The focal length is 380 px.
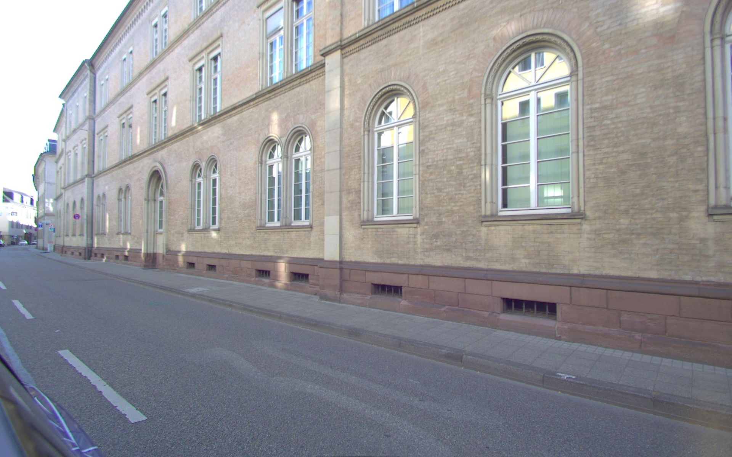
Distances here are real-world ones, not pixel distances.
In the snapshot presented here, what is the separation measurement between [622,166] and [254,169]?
1000cm

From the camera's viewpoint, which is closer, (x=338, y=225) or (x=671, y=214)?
(x=671, y=214)

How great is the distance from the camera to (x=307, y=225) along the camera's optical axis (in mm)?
10428

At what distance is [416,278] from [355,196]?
240 centimetres

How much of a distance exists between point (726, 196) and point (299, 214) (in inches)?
365

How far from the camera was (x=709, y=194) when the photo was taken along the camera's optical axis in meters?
4.51

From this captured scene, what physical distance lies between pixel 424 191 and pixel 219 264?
8995 millimetres

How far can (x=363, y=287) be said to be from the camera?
819 centimetres

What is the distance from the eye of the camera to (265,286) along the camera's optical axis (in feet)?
37.2

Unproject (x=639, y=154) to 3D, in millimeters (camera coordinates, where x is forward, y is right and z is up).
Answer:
(4974, 3657, 923)

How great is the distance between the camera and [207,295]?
10.3 meters

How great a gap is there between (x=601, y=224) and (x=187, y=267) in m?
14.8

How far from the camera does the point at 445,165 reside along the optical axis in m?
6.96

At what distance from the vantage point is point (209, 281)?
13.3 meters

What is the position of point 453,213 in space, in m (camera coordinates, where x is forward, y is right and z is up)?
(6.88, 1.69, 0.24)

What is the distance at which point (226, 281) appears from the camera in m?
12.9

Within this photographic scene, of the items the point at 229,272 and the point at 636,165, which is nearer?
the point at 636,165

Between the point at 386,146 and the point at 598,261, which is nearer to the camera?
the point at 598,261

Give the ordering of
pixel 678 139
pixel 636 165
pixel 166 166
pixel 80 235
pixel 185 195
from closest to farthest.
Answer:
pixel 678 139, pixel 636 165, pixel 185 195, pixel 166 166, pixel 80 235

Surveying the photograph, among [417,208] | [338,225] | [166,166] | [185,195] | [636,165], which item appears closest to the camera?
[636,165]

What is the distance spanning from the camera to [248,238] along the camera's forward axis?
12414 mm

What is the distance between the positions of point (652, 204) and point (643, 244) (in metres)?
0.51

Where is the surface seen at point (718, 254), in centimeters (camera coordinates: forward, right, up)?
(445, 419, -31)
